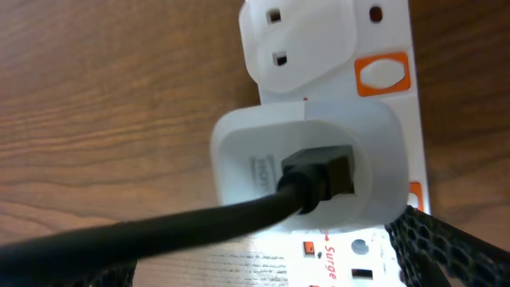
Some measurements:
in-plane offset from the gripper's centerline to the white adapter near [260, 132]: right by 0.3 cm; up by 3.7 cm
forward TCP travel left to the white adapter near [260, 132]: 1.0 cm
